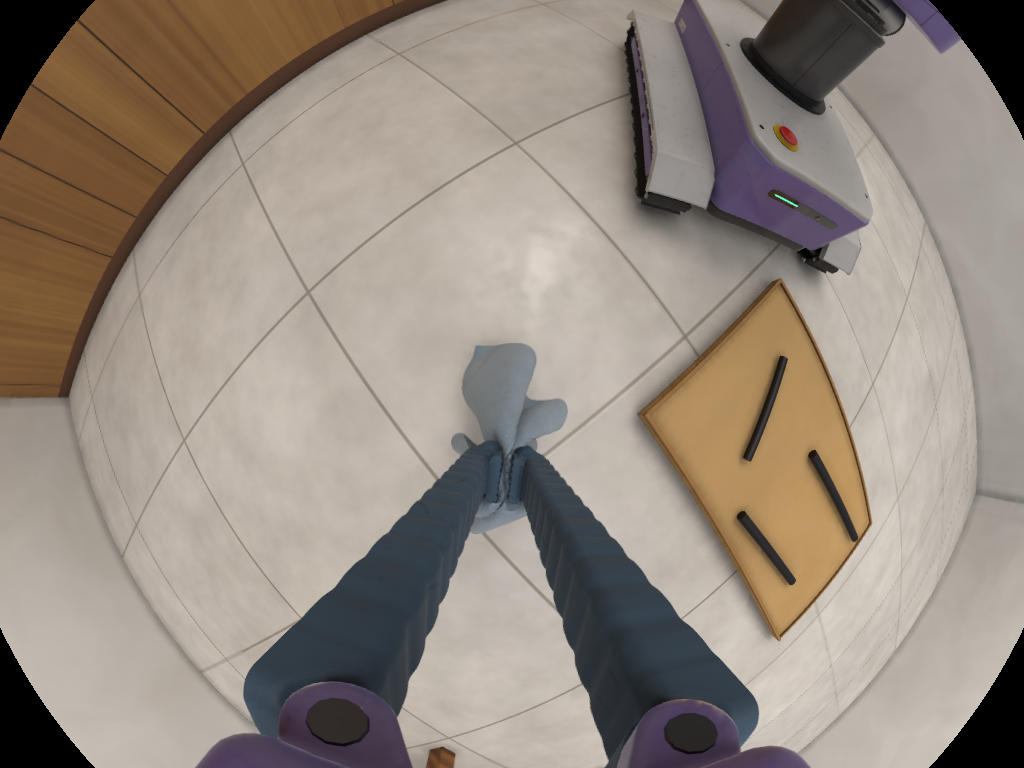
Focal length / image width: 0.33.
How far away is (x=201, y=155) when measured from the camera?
1.596 ft

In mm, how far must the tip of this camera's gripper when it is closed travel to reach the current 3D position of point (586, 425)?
240

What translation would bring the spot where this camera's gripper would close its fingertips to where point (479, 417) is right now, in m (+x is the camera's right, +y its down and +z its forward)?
(-0.026, -0.042, 0.048)

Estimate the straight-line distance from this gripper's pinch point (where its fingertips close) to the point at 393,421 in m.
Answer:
0.268

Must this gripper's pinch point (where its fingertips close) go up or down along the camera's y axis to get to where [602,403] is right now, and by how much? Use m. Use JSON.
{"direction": "up", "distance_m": 0.047}

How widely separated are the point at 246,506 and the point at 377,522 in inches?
11.47

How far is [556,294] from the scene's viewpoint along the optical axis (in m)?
0.505

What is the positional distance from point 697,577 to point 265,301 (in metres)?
0.942

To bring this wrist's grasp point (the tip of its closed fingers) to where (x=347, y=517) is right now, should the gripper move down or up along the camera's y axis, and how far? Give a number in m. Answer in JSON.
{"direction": "down", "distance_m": 0.145}

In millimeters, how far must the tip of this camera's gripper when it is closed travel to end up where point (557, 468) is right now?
225

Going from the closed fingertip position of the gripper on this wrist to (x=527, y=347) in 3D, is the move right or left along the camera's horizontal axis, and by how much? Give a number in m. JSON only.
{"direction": "right", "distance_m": 0.027}

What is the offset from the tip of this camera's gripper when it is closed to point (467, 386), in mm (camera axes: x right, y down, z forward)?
(-50, -73, 140)

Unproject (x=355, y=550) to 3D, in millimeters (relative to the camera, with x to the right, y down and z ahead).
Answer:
(-265, 282, 491)

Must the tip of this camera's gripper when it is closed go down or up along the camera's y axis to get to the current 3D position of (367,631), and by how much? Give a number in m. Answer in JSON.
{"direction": "up", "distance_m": 0.025}

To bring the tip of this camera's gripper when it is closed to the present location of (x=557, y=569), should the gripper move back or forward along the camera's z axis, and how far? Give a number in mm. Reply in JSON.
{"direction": "back", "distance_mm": 168}

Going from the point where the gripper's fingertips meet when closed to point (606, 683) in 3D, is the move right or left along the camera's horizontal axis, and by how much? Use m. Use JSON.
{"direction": "right", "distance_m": 0.029}

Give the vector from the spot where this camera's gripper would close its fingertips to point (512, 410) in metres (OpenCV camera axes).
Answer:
(0.007, -0.052, 0.016)

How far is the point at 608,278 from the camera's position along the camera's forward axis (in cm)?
50.7

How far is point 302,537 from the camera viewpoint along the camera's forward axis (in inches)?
19.24

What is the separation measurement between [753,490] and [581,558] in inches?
22.21
